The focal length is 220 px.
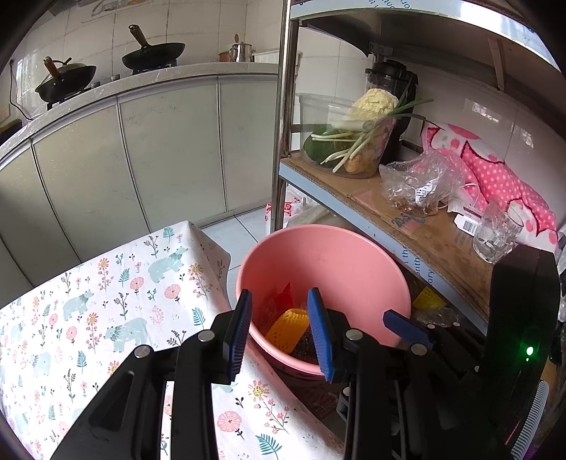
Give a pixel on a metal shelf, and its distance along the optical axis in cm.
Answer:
(407, 219), 32.0 cm

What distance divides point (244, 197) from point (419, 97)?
909 millimetres

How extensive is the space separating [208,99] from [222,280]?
709mm

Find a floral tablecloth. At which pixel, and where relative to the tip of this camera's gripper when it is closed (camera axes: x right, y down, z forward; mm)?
(106, 304), offset (-232, 51, 81)

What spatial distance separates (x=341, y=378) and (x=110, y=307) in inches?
11.27

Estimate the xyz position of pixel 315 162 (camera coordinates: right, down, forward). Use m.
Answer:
(0.070, -0.162, 0.430)

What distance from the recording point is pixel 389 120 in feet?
1.127

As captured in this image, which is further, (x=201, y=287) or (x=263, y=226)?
(x=263, y=226)

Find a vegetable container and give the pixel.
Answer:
(350, 142)

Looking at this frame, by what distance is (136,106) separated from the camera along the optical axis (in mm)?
536

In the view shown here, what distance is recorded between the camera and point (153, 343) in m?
0.191

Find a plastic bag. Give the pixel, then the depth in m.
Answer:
(421, 184), 0.281 m

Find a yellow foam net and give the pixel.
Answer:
(288, 326)

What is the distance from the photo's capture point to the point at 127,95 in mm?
486

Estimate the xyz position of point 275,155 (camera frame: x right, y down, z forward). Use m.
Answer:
(-0.014, -0.207, 0.501)

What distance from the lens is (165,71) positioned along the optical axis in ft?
1.662

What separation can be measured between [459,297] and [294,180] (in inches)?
16.09

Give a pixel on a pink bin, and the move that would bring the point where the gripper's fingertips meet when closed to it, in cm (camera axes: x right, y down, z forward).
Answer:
[333, 255], offset (8.7, -1.0, 23.2)

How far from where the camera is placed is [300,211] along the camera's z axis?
0.868m

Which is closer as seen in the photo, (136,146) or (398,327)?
(398,327)

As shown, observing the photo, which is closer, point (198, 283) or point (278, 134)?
point (198, 283)

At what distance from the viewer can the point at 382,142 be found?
381mm

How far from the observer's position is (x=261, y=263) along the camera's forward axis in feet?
1.000
